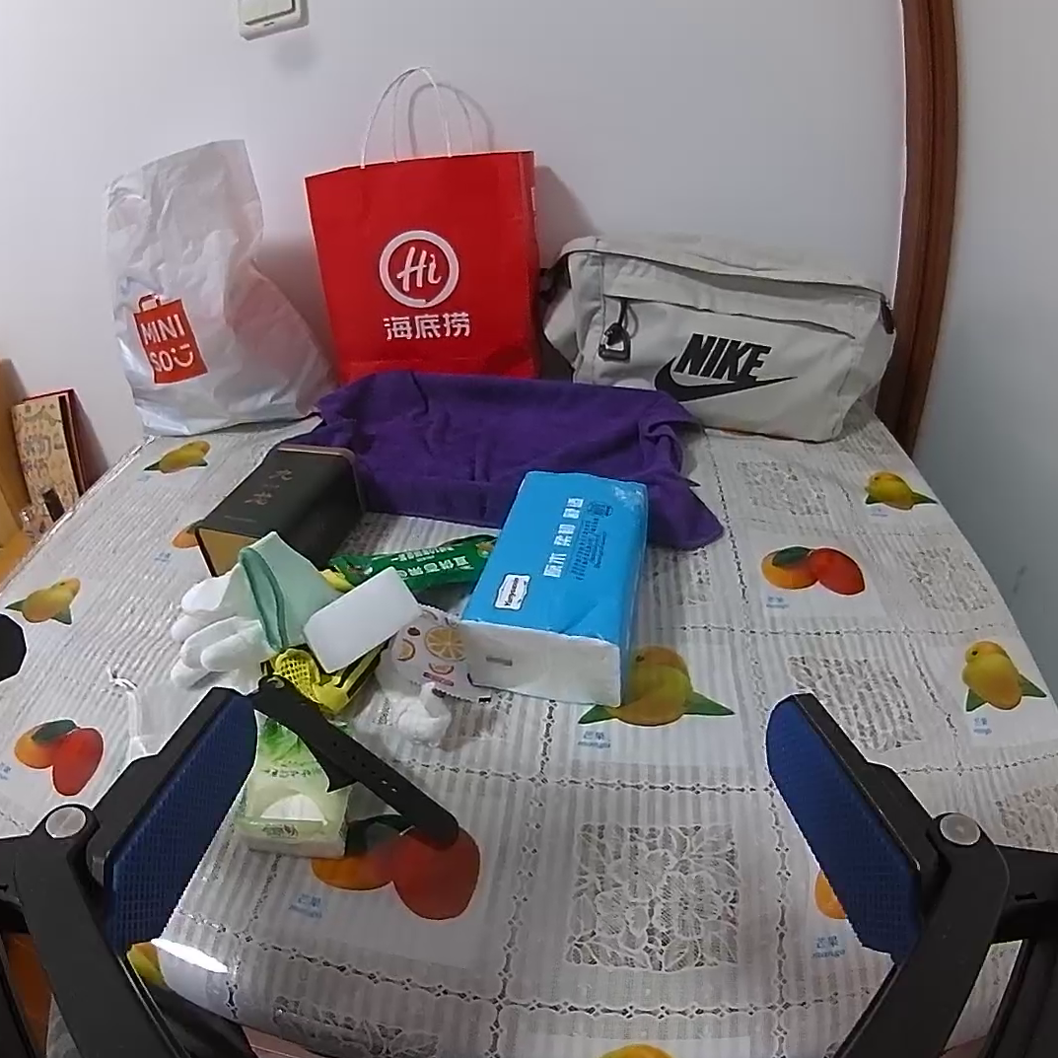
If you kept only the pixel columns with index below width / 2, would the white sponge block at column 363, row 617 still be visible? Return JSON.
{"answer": "yes"}

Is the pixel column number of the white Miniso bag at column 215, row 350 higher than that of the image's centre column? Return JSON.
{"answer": "no"}

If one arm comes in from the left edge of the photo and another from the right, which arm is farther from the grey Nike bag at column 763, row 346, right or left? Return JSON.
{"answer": "left"}

